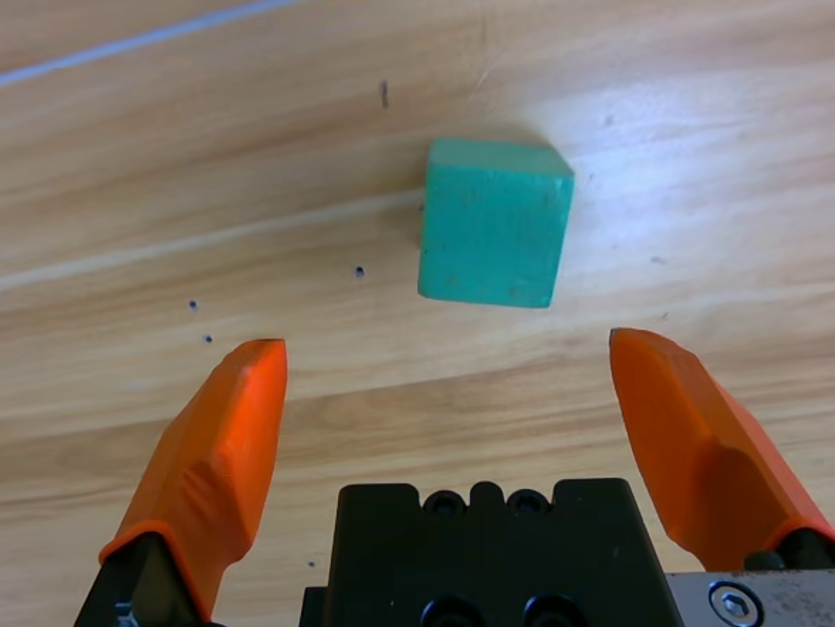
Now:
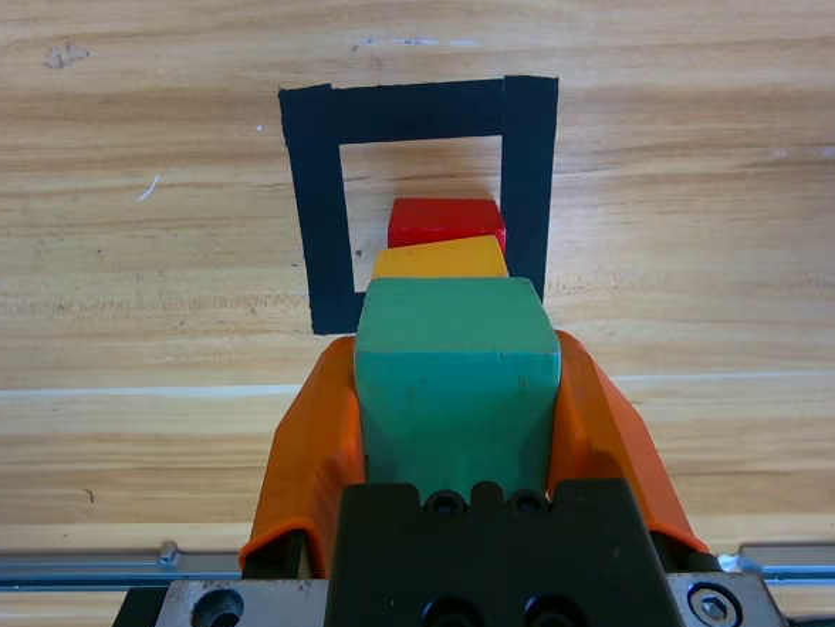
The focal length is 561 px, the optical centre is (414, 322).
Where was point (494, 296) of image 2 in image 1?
moved
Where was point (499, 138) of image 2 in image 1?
out of view
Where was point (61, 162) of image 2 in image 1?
[813, 391]
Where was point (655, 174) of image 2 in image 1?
out of view
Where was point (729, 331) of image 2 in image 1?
out of view
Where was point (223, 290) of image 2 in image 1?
out of view
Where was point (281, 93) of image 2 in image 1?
out of view
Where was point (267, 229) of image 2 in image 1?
out of view
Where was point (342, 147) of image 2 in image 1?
out of view
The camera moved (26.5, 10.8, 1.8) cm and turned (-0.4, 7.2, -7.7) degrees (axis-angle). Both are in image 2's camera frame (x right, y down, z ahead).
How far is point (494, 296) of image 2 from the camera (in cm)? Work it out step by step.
In image 1: it moved, so can't triangulate
Depth ~ 13.1 cm
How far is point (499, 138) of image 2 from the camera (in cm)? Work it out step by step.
In image 1: out of view, so can't triangulate
Depth ~ 21.2 cm
